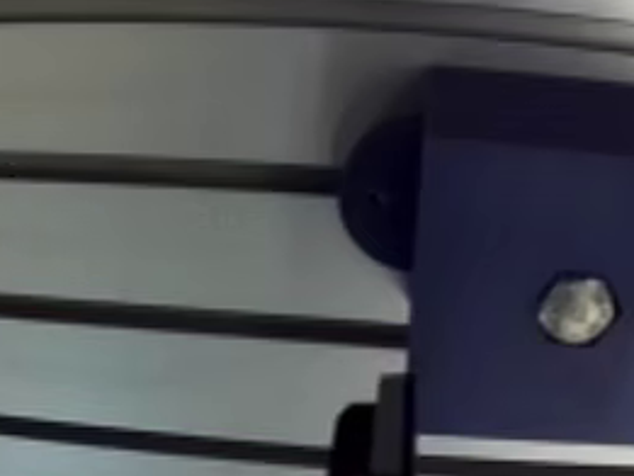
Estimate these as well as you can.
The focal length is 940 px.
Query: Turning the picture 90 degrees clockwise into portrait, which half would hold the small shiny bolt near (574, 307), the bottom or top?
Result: bottom
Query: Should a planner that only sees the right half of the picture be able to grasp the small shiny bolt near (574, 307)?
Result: yes
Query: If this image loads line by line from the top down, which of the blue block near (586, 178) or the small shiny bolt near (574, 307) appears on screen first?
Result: the blue block
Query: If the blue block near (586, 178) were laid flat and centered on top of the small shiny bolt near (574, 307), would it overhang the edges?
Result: yes
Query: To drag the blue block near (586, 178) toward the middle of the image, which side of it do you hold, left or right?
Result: left
